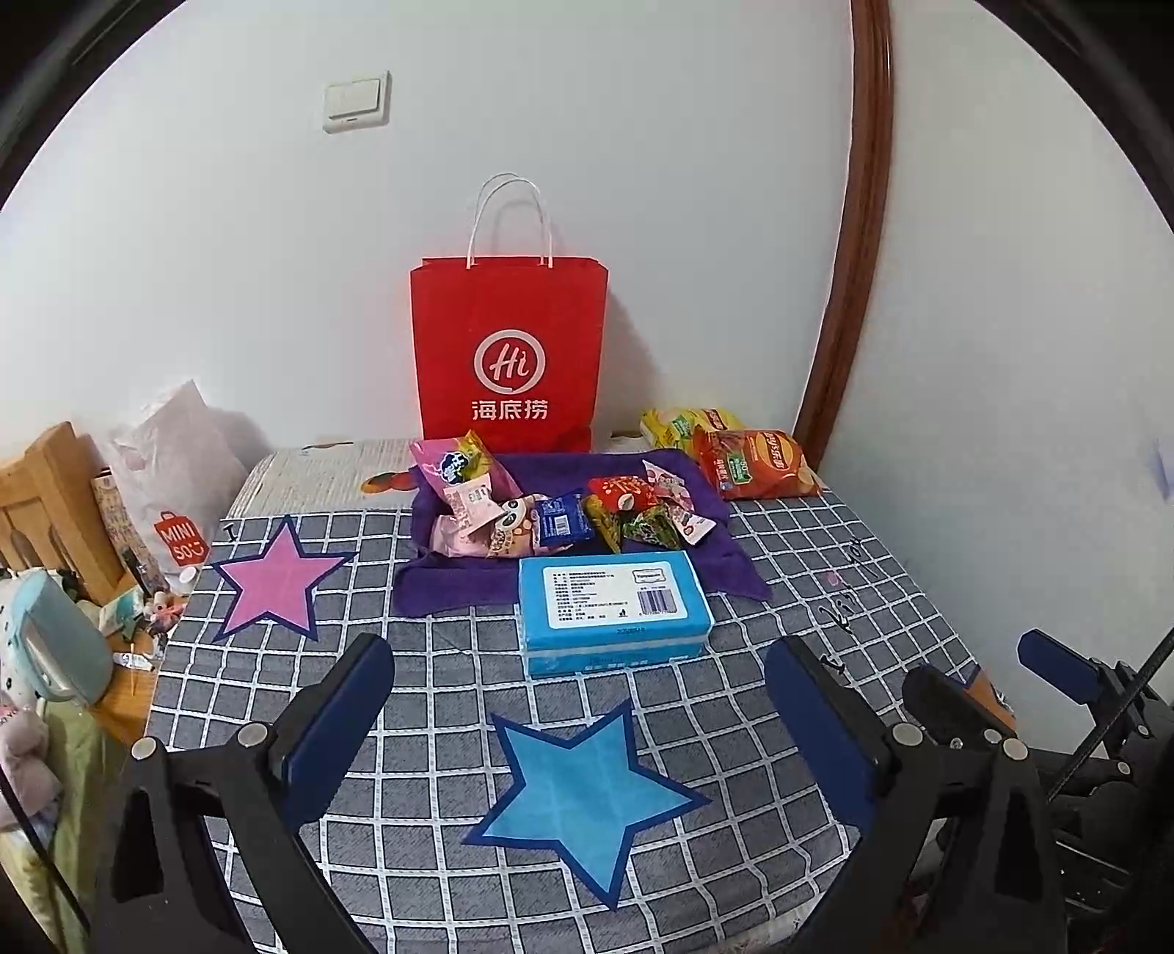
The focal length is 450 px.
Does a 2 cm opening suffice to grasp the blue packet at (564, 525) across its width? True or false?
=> false
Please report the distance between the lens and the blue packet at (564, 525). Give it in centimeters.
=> approx. 43.8 cm
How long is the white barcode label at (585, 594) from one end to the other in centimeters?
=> approx. 11.5 cm
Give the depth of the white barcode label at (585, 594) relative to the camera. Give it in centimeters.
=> approx. 36.8 cm
